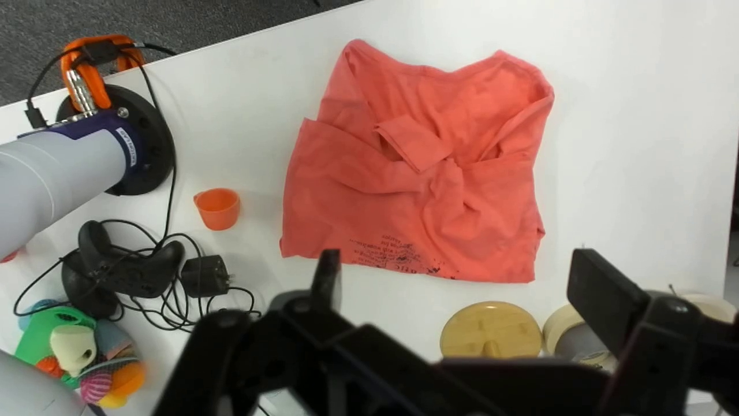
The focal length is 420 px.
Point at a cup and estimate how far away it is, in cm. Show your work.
Pixel: (218, 208)
Endpoints: (213, 188), (225, 229)
Span in the image = sqrt((225 - 213)**2 + (229 - 188)**2) = 43 px
True span ~ 6.4 cm
Distance from the camera = focal length * true span / span in the image = 420 * 6.4 / 43 = 62.5 cm
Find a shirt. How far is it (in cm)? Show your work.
Pixel: (393, 197)
Endpoints: (293, 151), (532, 169)
Span in the image = sqrt((532 - 293)**2 + (169 - 151)**2) = 240 px
True span ~ 32.5 cm
Distance from the camera = focal length * true span / span in the image = 420 * 32.5 / 240 = 56.9 cm
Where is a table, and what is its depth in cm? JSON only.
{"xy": [635, 174], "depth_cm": 57.9}
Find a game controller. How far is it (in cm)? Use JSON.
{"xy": [138, 277], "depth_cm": 64.7}
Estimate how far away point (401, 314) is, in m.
0.708
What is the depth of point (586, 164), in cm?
57.9
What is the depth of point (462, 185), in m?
0.580
